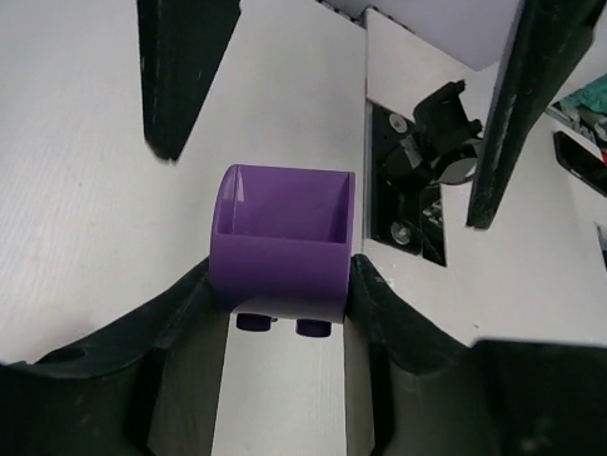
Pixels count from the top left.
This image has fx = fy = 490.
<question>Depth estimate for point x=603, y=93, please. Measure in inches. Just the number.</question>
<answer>83.6</answer>
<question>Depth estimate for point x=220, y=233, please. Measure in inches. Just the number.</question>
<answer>4.4</answer>
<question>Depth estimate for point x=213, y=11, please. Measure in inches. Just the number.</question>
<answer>5.7</answer>
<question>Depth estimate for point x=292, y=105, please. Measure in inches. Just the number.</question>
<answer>22.2</answer>
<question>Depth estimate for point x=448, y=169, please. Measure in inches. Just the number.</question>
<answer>20.4</answer>
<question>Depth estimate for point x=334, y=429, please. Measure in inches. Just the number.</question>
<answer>17.3</answer>
